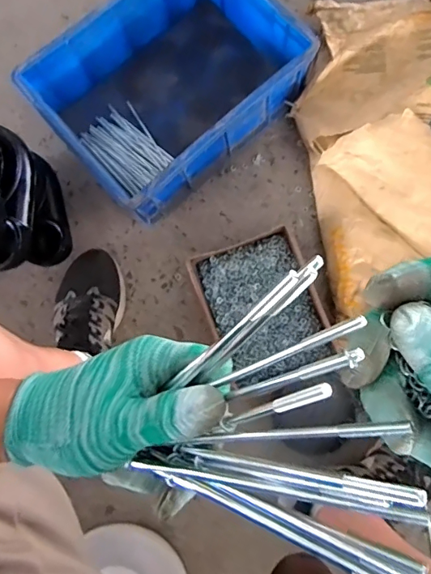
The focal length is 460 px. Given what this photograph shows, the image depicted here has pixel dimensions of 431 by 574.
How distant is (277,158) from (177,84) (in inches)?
9.22

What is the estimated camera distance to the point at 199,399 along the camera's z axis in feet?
0.82

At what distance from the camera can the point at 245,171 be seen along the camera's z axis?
81.1 cm

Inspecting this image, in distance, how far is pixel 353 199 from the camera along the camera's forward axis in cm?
74.2

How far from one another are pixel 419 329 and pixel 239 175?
652mm

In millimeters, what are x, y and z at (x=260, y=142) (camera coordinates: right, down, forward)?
(84, -268, 813)

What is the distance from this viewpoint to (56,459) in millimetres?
274

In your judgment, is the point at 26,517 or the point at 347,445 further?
the point at 347,445

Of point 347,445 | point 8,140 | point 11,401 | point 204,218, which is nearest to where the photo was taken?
point 11,401

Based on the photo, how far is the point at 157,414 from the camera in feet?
0.85

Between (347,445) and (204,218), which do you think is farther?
(204,218)

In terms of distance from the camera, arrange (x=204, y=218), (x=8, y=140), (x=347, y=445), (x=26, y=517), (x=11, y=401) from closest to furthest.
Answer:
(x=11, y=401) < (x=26, y=517) < (x=8, y=140) < (x=347, y=445) < (x=204, y=218)

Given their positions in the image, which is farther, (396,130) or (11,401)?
(396,130)

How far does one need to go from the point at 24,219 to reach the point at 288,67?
0.46 meters

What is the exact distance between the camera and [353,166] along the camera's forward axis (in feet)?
2.39

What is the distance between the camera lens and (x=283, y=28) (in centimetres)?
70.4

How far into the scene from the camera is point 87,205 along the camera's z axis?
32.60 inches

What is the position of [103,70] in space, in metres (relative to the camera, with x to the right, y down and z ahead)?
(-0.199, -0.392, 0.808)

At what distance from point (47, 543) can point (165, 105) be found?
68.6 centimetres

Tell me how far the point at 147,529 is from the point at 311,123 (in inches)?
27.39

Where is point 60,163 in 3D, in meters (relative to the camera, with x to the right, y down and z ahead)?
(-0.284, -0.234, 0.860)

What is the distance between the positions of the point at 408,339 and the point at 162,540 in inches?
27.13

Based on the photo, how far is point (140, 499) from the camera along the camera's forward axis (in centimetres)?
78.6
